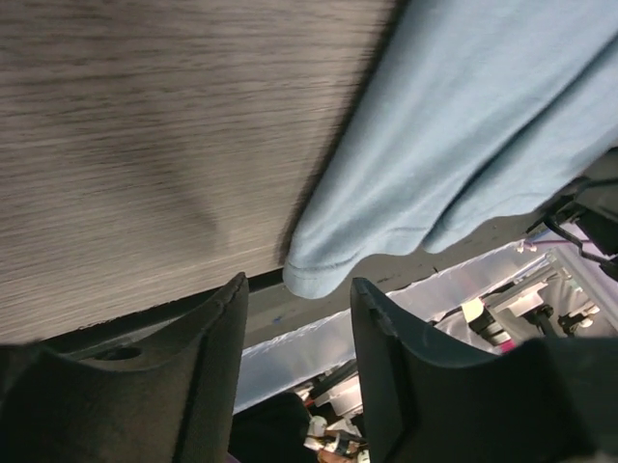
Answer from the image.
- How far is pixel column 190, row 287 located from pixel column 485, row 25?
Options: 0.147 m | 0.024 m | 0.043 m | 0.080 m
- 0.147 m
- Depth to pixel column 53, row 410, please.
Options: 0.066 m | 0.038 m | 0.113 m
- 0.038 m
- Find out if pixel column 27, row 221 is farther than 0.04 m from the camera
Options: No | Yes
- Yes
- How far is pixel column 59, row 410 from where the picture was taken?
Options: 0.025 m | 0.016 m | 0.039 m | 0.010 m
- 0.039 m
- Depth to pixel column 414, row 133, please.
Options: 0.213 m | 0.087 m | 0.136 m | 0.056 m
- 0.136 m
